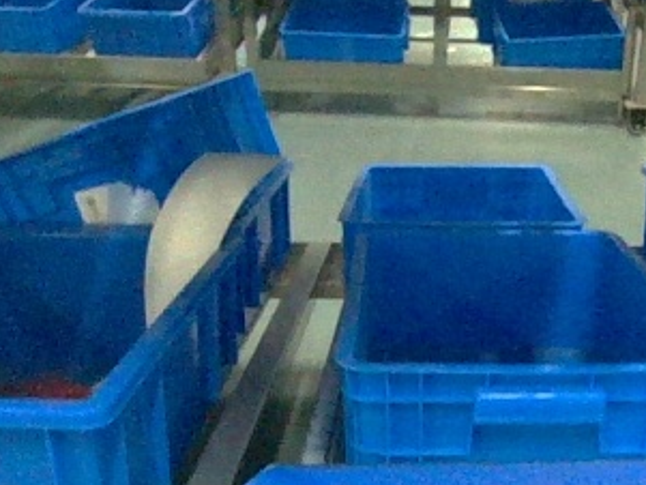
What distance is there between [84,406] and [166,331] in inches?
5.72

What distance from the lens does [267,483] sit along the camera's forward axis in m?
0.08

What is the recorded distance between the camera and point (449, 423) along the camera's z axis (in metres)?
0.67

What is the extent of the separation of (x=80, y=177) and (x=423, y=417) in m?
0.62

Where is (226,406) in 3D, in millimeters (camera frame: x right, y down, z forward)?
(-102, 177, 936)

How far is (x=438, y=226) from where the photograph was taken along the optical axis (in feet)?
3.49

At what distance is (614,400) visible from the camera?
2.140 ft

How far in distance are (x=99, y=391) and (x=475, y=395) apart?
0.904 ft

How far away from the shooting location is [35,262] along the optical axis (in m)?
1.08

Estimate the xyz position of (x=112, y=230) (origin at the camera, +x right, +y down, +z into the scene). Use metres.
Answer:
(-0.248, -0.011, 1.091)

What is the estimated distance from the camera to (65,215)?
1134 millimetres

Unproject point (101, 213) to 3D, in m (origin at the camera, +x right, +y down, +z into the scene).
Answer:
(-0.268, -0.032, 1.127)

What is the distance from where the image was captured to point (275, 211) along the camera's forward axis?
4.650 ft

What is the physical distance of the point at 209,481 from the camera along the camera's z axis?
781mm

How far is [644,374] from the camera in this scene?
643mm
